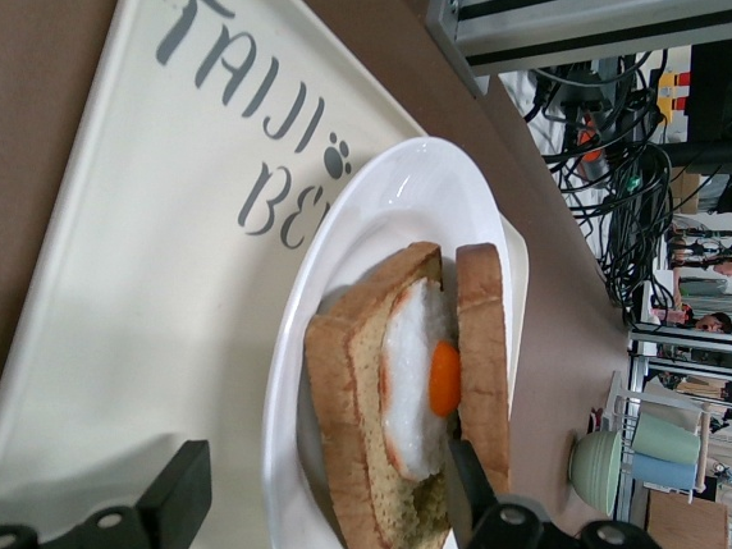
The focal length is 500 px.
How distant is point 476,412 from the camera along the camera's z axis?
0.650 feet

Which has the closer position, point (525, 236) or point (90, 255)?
point (90, 255)

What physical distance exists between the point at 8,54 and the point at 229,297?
0.093 metres

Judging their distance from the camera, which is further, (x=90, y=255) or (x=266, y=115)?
(x=266, y=115)

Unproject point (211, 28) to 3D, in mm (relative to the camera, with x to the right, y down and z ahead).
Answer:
(-51, -81, 162)

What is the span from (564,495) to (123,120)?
0.780 meters

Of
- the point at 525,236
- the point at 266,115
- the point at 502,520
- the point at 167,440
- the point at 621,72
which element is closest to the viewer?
the point at 502,520

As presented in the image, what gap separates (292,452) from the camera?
6.72 inches

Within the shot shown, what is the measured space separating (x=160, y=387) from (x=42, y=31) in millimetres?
104

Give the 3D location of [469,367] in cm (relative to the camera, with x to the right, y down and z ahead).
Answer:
(4.2, 3.8, 20.3)

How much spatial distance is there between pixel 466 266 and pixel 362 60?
0.110 m

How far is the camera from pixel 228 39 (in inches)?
6.58

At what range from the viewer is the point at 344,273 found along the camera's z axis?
220 millimetres

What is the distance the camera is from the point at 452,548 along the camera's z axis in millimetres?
300

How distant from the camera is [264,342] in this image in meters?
0.192

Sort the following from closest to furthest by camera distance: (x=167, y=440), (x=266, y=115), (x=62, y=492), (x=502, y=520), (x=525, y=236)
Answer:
1. (x=502, y=520)
2. (x=62, y=492)
3. (x=167, y=440)
4. (x=266, y=115)
5. (x=525, y=236)

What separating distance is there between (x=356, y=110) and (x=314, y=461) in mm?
157

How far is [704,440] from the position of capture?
937 millimetres

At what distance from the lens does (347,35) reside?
225mm

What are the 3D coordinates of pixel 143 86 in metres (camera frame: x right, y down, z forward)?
(-0.066, -0.056, 0.144)

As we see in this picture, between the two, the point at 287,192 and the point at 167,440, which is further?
the point at 287,192

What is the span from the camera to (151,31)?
144mm

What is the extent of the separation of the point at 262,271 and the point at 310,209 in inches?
1.46
